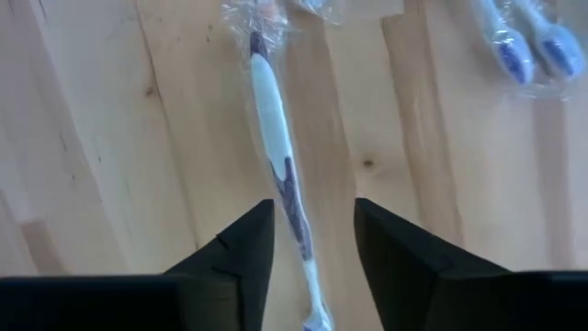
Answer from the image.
How far off is the toothbrush located at [556, 40] from the fingertips in each gripper direction? Measure in millimetres. Reply in plain English.
The displacement from the fingertips to the toothbrush located at [556, 40] in the end-effector frame is 125 mm right, 61 mm up and 70 mm forward.
